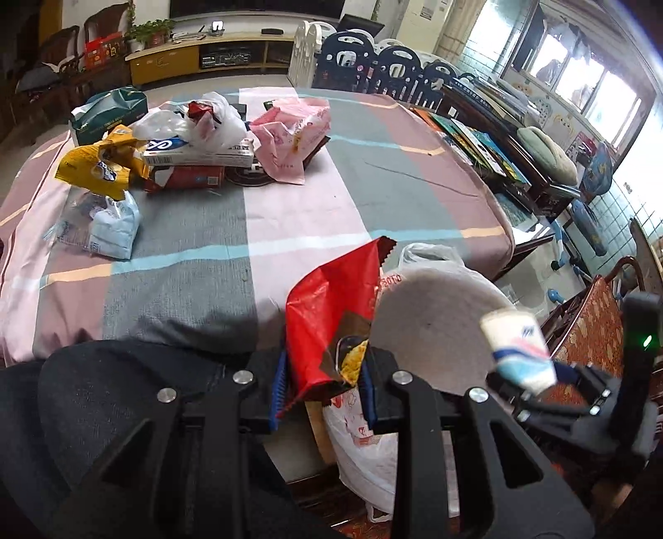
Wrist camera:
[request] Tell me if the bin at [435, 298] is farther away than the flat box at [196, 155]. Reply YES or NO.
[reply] YES.
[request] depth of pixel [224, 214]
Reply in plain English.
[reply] That's 262 mm.
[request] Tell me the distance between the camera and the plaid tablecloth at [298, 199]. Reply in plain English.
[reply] 295 mm, roughly.
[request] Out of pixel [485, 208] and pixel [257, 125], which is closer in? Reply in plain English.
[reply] pixel [257, 125]
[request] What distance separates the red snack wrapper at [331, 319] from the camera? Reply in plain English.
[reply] Maybe 102 mm.
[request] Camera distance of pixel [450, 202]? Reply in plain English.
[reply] About 363 mm.
